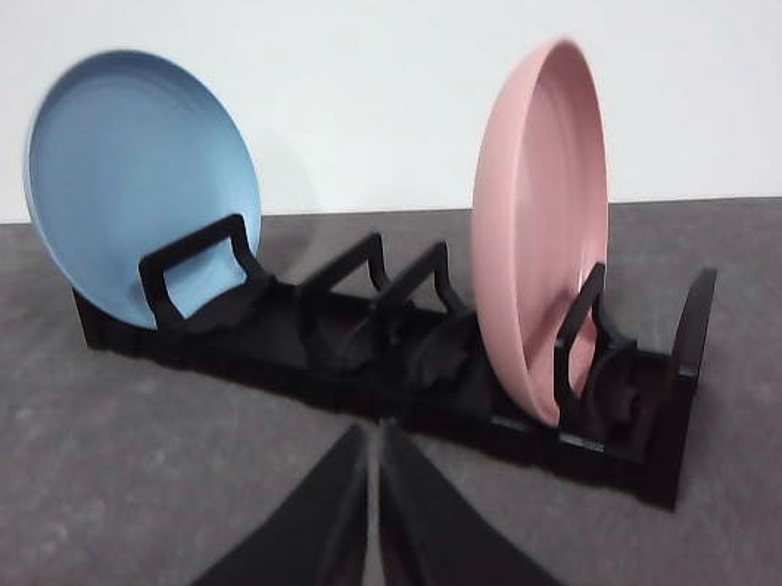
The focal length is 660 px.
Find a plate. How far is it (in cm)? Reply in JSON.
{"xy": [539, 198], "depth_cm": 38.4}
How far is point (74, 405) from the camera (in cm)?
42.7
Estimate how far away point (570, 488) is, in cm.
33.7
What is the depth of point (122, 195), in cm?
47.9
